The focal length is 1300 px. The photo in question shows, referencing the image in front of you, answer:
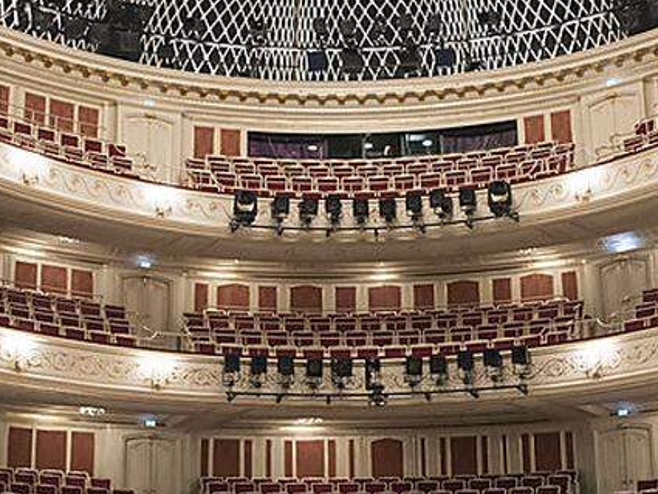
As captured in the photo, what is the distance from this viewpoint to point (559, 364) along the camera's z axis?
84.6ft

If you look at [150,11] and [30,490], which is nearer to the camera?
[30,490]

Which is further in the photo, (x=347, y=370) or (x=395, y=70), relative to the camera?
(x=395, y=70)

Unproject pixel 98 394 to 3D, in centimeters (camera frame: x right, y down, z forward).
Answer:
(-446, 285, 2519)

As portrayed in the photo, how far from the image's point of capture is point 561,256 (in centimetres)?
2919

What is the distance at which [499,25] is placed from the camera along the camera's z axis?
31.2 m

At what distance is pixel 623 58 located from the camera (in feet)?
94.6

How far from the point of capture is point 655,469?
26782 mm

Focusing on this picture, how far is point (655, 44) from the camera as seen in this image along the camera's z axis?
28.2m

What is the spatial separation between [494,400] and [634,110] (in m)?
7.46

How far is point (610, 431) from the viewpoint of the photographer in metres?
27.5

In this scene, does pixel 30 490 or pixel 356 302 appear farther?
pixel 356 302

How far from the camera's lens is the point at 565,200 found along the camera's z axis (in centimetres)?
2694

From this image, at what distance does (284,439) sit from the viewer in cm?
2885

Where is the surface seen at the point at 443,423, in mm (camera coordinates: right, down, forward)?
(2549, 3916, 28750)

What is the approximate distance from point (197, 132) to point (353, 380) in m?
7.65

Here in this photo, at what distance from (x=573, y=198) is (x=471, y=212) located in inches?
87.0

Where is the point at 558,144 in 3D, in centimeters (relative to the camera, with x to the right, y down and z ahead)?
(526, -235, 2965)

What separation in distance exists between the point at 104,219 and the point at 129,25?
567cm

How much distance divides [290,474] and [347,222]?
5712 millimetres

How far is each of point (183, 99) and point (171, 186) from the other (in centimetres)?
373
